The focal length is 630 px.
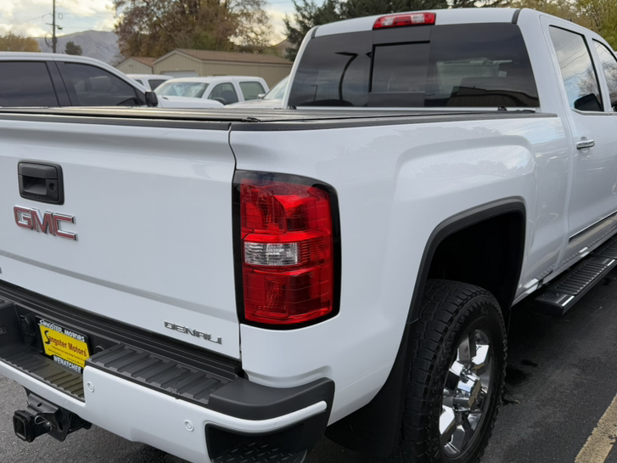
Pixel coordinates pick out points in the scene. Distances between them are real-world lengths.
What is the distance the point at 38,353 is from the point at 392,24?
2.75 metres

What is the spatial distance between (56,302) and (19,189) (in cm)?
45

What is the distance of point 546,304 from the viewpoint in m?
3.38

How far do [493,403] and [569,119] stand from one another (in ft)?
5.26

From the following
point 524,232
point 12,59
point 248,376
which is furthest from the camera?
point 12,59

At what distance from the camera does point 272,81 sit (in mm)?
40656

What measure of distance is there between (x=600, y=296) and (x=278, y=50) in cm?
5378

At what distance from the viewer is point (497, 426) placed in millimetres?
3184

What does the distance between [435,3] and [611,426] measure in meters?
38.5

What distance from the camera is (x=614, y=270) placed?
5.94 meters

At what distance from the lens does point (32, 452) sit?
3047mm

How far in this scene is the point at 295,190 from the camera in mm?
1737

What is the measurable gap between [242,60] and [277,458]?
38.9 metres

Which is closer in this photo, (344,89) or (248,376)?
(248,376)

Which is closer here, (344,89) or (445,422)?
(445,422)

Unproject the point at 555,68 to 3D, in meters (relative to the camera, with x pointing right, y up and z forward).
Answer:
(1.35, 0.89, 3.46)

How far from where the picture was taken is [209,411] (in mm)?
1735

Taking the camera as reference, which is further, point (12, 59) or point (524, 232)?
point (12, 59)

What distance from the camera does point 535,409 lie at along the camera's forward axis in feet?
11.0

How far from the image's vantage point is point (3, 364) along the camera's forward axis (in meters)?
2.45

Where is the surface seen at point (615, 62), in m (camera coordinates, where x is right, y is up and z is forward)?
(2.27, 1.25, 4.66)

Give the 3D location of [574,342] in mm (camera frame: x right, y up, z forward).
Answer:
(1824, -761, 4260)

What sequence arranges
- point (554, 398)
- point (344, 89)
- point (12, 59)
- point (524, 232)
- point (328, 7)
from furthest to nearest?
point (328, 7), point (12, 59), point (344, 89), point (554, 398), point (524, 232)
